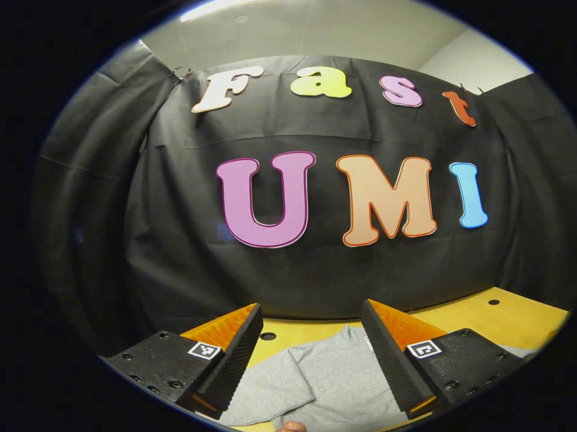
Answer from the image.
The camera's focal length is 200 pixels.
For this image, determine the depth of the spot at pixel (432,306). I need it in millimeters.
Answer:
Looks like 498 mm.
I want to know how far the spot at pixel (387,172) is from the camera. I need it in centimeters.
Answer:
Looks like 52.2 cm.
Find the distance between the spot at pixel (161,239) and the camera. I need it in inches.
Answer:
Around 23.6 in.
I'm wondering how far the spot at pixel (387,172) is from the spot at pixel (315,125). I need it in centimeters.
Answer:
About 29.8 cm, straight-line.
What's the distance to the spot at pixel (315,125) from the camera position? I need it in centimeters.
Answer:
Looks like 58.5 cm.
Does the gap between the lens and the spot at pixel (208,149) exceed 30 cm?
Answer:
yep
